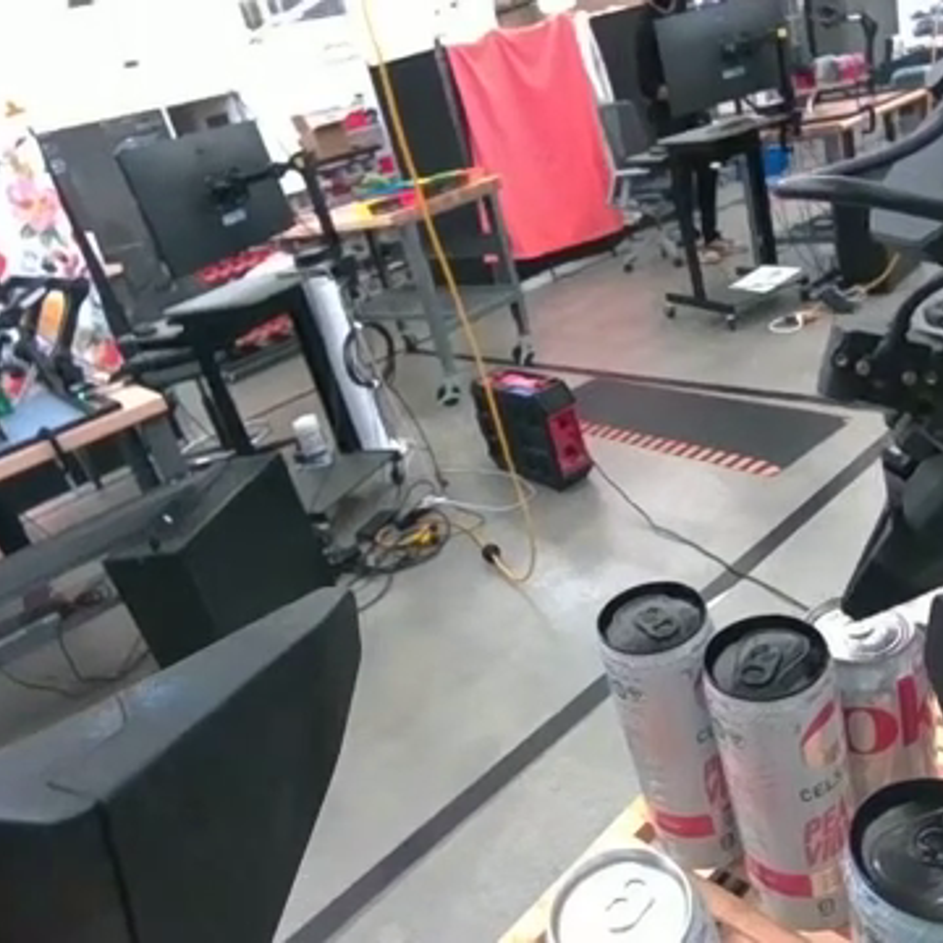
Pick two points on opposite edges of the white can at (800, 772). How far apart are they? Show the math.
Real size ≈ 5.0 cm
Edge pixels: (730, 784), (843, 765)
Size in the image = √((843 - 730)² + (784 - 765)²) = 115 px
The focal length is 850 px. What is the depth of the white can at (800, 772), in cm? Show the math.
Depth = focal length × real size / size in the image = 850 × 5.0 / 115 = 37.0 cm
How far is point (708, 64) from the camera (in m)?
3.560
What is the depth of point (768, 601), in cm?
232.5
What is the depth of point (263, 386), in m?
4.897
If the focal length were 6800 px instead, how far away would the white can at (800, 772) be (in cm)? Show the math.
Depth = focal length × real size / size in the image = 6800 × 5.0 / 115 = 295.7 cm
